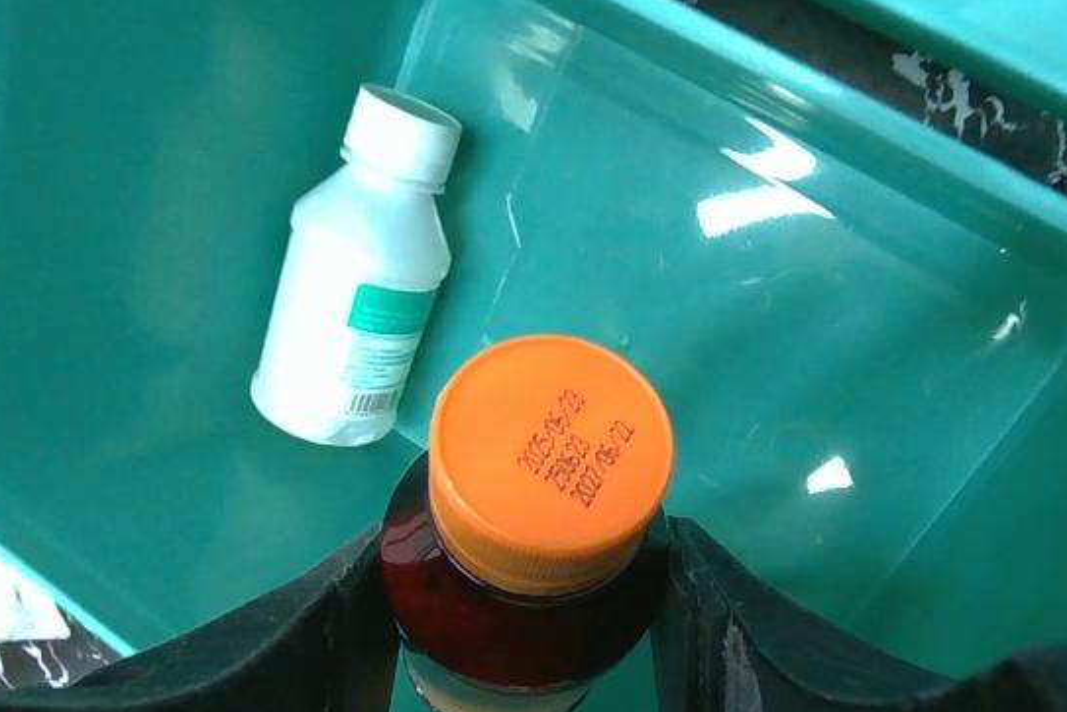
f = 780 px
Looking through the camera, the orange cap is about 4 inches away.
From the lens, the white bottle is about 8 inches away.
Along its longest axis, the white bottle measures 4 inches.
